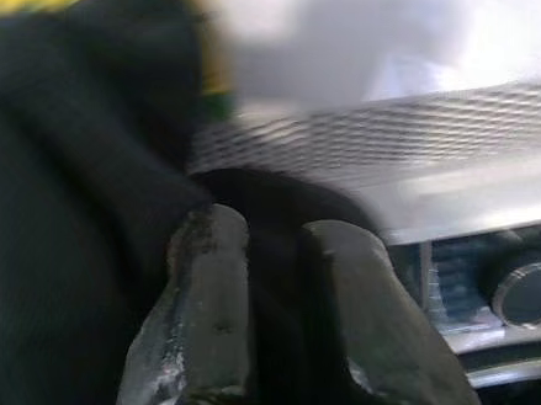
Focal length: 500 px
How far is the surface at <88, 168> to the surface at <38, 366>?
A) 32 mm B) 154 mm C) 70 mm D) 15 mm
A
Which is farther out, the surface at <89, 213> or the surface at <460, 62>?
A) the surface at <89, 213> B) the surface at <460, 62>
B
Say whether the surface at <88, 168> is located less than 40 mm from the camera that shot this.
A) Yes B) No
B
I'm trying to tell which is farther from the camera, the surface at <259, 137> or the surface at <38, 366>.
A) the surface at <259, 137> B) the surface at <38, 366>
A
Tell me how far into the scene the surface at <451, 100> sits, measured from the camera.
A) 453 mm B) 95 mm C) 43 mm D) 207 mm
D
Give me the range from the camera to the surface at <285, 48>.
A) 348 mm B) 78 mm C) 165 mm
C
